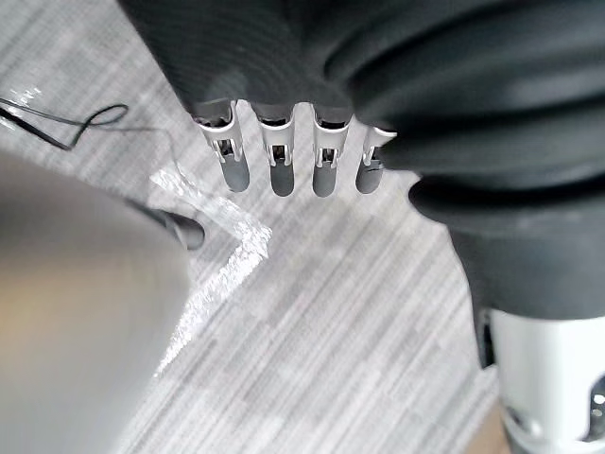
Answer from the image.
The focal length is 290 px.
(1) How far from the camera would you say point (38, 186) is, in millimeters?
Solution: 78
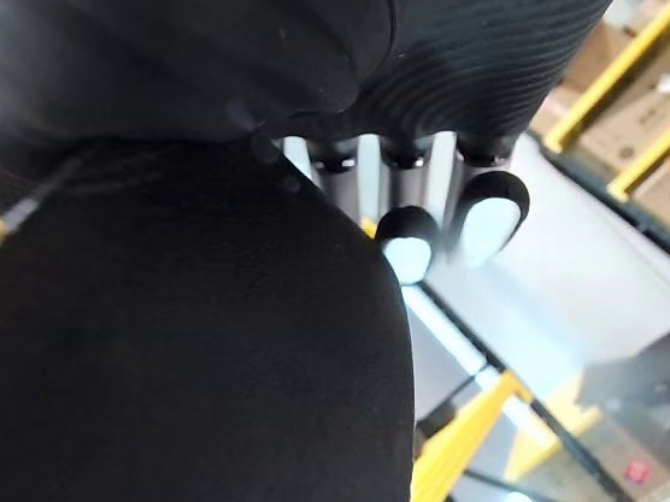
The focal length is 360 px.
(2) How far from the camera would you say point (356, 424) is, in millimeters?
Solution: 65
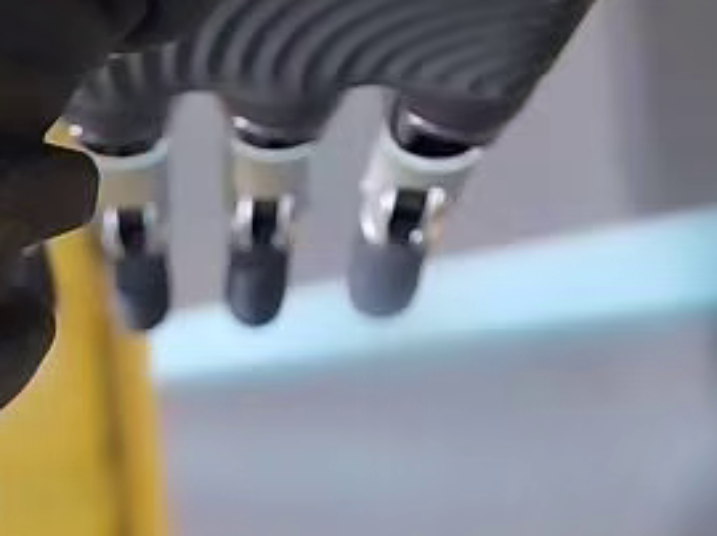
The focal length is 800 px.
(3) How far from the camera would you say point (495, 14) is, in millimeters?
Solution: 95
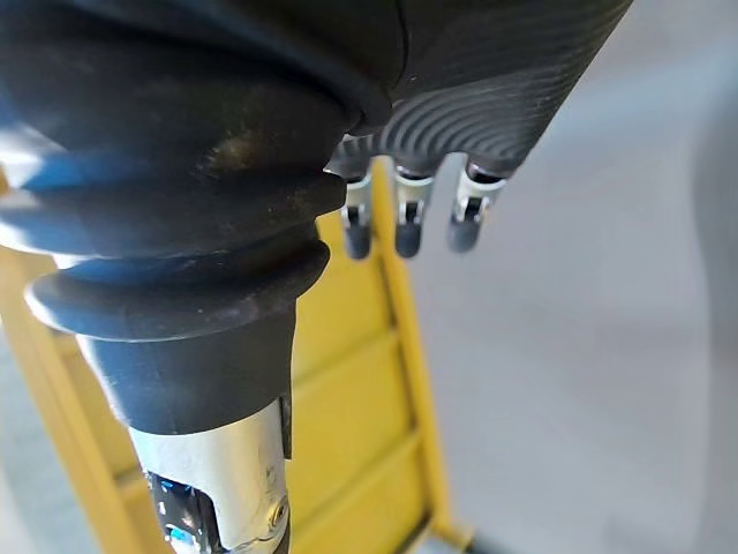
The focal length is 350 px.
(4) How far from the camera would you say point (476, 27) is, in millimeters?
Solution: 60
